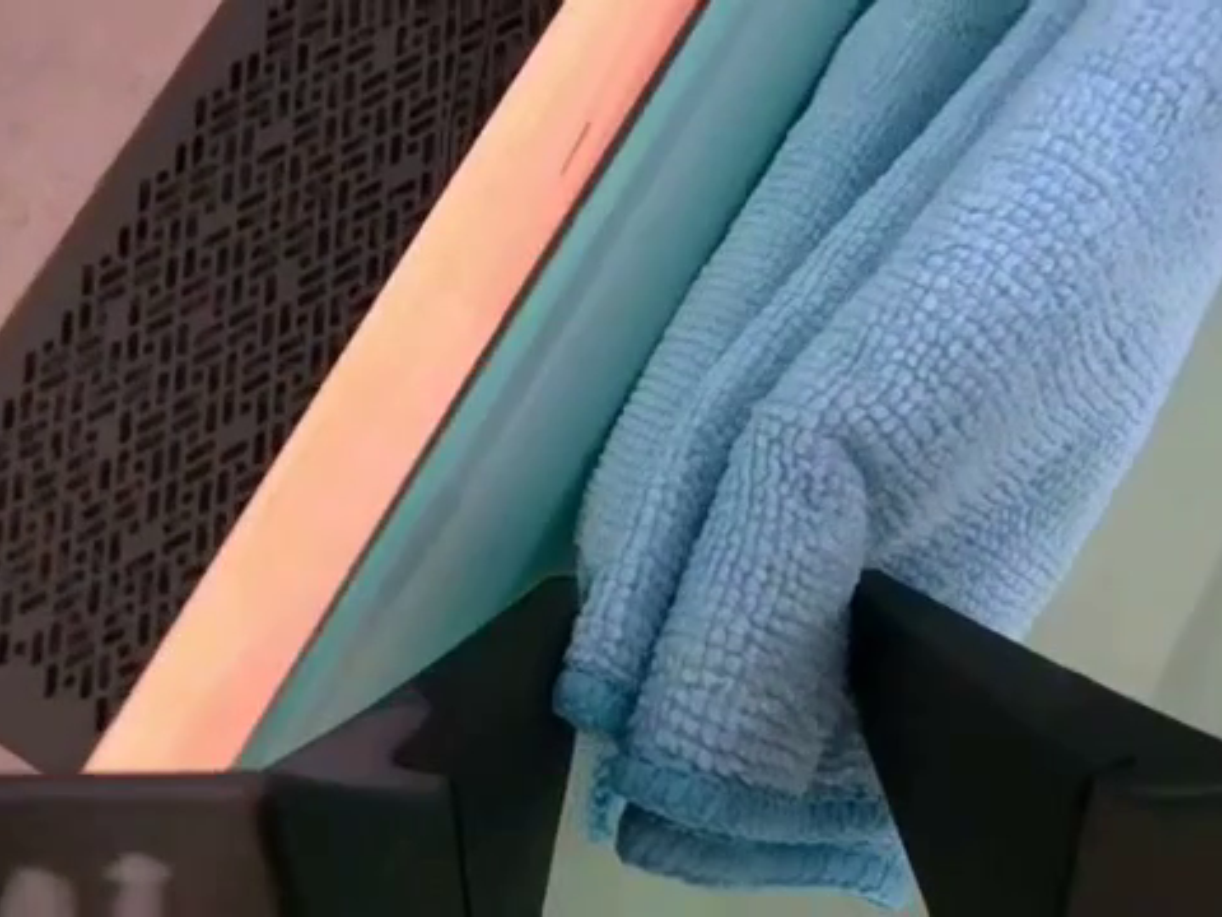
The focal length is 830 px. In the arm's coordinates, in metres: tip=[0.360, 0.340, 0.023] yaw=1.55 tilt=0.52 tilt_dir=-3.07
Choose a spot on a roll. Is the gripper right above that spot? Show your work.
Roll: at (930, 306)
Where the gripper would land: (707, 610)
Offset right in the picture ≈ 0.026 m
Offset up in the picture ≈ 0.035 m
Picture right, in the arm's axes = (cos(yaw), sin(yaw)) = (cos(1.55), sin(1.55)) = (0.021, 1.000)
Picture up, in the arm's axes = (-sin(yaw), cos(yaw)) = (-1.000, 0.021)
Move = offset right × picture right + offset up × picture up = 0.026 × (0.021, 1.000) + 0.035 × (-1.000, 0.021) = (-0.034, 0.027) m
Target = tip + move = (0.360, 0.340) + (-0.034, 0.027) = (0.326, 0.367) m
Distance to move = √((-0.034)² + 0.027²) = 0.043 m
Lined up (within 0.02 m)? 0.043 ≥ 0.02, so no
